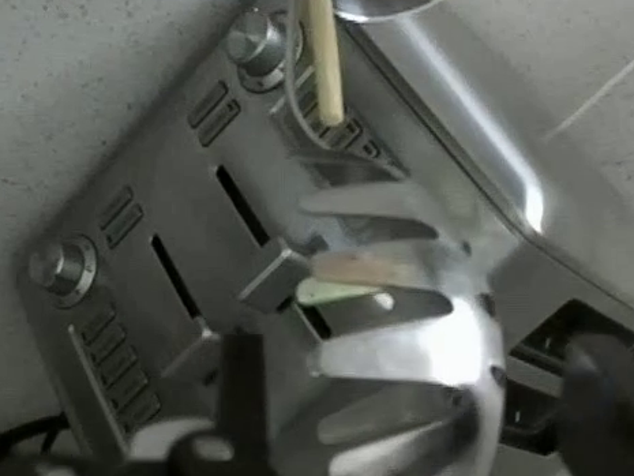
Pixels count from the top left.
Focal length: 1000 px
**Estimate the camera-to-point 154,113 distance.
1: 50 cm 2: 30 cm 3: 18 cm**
1

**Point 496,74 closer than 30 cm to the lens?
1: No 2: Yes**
1

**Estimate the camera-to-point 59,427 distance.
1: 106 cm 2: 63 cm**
2

